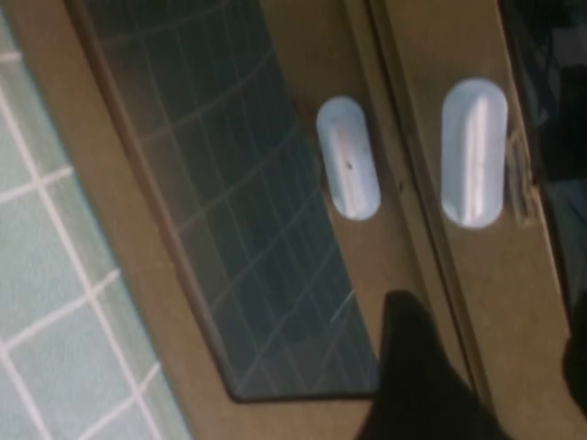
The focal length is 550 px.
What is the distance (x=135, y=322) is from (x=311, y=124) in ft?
0.46

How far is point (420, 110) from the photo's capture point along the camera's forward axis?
16.0 cm

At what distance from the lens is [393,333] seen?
0.302ft

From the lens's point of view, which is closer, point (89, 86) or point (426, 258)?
point (426, 258)

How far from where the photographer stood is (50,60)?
0.22m

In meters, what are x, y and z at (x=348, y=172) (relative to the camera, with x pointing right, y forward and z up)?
(0.020, 0.175, 0.017)

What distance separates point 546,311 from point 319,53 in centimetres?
10.2

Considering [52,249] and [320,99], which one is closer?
[320,99]

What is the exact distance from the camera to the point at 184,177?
213 millimetres

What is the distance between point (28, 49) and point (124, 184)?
6.5cm

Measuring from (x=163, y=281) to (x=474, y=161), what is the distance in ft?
0.47

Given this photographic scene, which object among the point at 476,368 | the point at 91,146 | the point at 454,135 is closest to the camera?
the point at 454,135

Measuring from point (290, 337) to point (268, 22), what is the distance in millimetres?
117

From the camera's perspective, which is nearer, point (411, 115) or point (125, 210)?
point (411, 115)

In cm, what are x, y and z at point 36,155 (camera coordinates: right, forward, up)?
(-10.5, 23.5, 3.0)

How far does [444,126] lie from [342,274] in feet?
0.22

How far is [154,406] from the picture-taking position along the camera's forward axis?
269mm

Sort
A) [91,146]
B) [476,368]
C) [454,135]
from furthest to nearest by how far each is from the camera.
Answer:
1. [91,146]
2. [476,368]
3. [454,135]

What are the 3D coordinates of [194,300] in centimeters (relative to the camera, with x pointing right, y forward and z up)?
(-3.8, 23.4, -3.1)

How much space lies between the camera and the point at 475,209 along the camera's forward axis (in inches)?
6.10

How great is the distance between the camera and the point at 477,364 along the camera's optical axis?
0.18 m

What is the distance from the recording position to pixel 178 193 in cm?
21.7

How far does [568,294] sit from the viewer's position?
160mm
